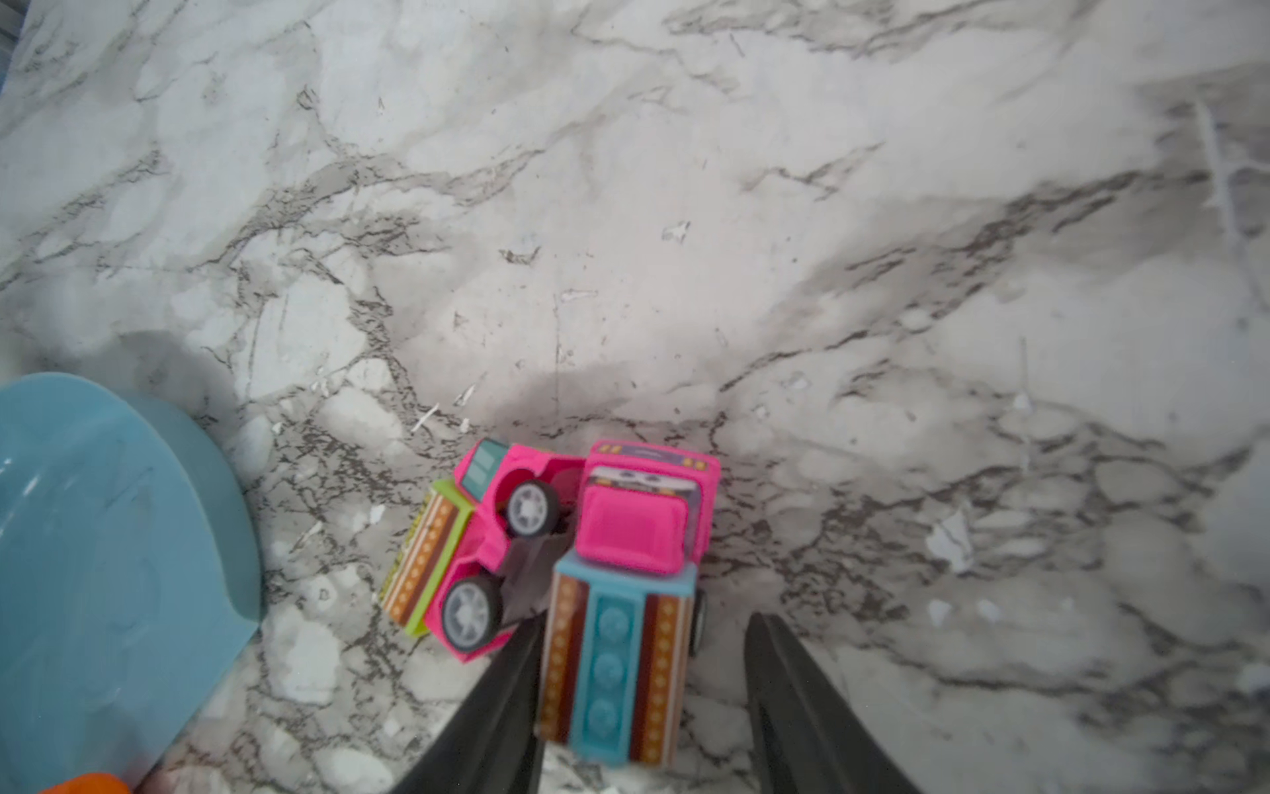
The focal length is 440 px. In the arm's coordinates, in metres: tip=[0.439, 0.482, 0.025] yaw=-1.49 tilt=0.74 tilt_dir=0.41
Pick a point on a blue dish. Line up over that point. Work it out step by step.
Blue dish: pixel (129, 558)
Spot straight below the gripper: (641, 647)
Error right in the image ≈ -0.182 m
Error up in the image ≈ 0.010 m
Image right, in the arm's axes = (cos(yaw), sin(yaw)) = (cos(-1.49), sin(-1.49)) = (0.081, -0.997)
Image up, in the arm's axes = (-sin(yaw), cos(yaw)) = (0.997, 0.081)
Move = error right · image right + error up · image up = -0.182 · (0.081, -0.997) + 0.010 · (0.997, 0.081) = (-0.005, 0.182) m
Goal = tip + move = (0.439, 0.482) + (-0.005, 0.182) = (0.434, 0.664) m
Length of the move = √((-0.005)² + 0.182²) = 0.182 m
Lined up before the move (within 0.02 m)? 0.182 ≥ 0.02, so no
